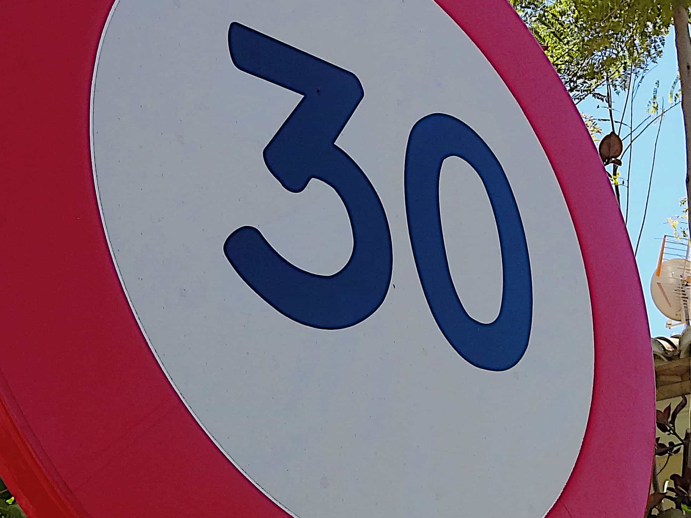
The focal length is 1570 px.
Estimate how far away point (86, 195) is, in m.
0.848
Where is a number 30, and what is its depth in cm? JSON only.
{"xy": [367, 211], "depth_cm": 99.5}
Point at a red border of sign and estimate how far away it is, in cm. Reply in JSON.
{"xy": [99, 360], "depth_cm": 81.4}
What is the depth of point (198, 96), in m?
0.933
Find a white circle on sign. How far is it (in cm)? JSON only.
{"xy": [395, 365], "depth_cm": 95.9}
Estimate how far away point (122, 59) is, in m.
0.903
